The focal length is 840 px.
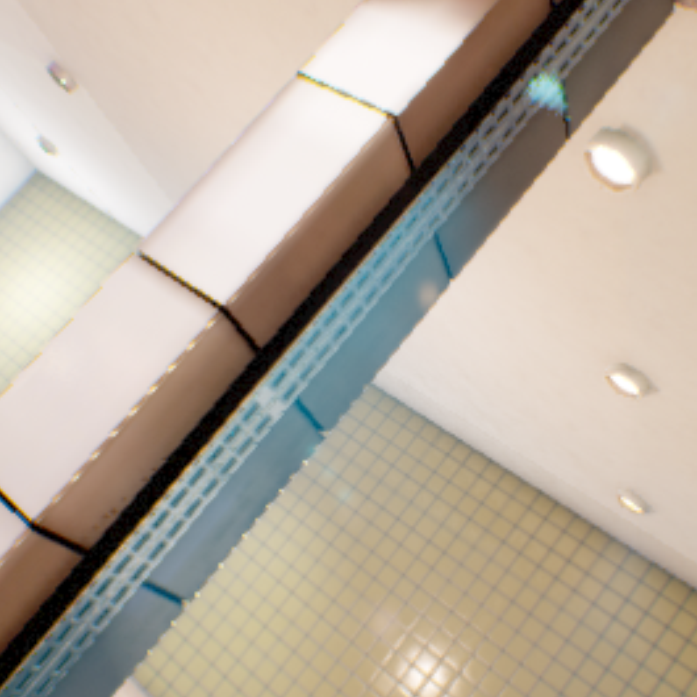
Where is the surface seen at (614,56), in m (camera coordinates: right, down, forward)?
(0.78, -0.84, 2.51)

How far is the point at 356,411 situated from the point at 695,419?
557 cm

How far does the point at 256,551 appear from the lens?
9.73m

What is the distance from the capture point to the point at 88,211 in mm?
13554

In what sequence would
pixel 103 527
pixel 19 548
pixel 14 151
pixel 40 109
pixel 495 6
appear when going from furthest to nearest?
pixel 14 151
pixel 40 109
pixel 495 6
pixel 103 527
pixel 19 548

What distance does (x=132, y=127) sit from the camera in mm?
8567

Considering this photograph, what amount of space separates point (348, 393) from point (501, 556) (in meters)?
7.04

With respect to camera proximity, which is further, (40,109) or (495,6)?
(40,109)

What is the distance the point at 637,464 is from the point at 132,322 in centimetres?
540

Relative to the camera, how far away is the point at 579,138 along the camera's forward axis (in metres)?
3.73

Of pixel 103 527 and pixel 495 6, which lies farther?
pixel 495 6

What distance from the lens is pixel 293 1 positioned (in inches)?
179

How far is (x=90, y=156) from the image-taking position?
1096 cm

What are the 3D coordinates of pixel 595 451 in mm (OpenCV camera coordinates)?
(2078, 880, 6825)

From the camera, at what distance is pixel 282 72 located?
529 cm

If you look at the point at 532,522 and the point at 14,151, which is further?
the point at 14,151

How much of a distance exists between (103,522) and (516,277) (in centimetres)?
390

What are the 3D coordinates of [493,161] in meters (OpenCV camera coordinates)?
(0.39, -0.48, 2.28)

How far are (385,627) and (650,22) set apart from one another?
7.40 metres

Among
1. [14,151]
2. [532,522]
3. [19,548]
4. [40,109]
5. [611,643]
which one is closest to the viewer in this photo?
[19,548]

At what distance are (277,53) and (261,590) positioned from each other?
624 cm

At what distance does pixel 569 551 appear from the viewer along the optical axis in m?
8.57

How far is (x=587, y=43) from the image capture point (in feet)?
7.36
